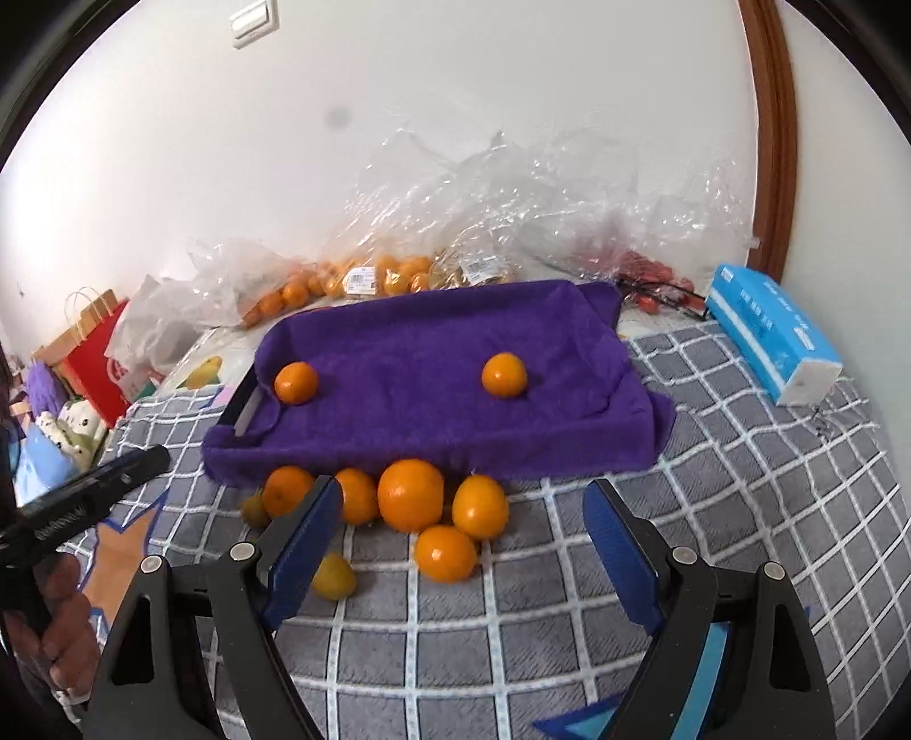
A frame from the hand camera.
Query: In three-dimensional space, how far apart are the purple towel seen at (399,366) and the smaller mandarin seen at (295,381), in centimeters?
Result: 9.7
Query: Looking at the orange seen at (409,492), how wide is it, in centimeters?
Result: 3.7
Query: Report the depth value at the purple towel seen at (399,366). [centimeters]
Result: 32.1
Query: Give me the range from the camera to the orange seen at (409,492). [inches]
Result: 7.2
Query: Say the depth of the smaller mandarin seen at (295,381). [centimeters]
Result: 28.3
